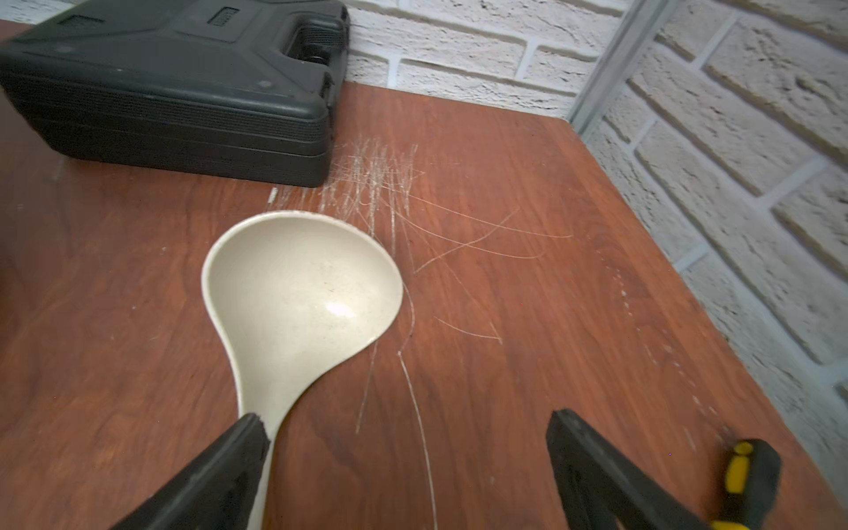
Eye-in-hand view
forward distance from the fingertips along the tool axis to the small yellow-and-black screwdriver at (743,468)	0.038 metres
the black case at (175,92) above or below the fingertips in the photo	above
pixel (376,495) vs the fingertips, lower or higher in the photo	lower
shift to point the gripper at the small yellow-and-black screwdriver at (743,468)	right by 0.183 metres, down by 0.081 metres
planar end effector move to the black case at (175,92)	left by 0.140 metres, up by 0.092 metres
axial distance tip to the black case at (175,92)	0.135 metres
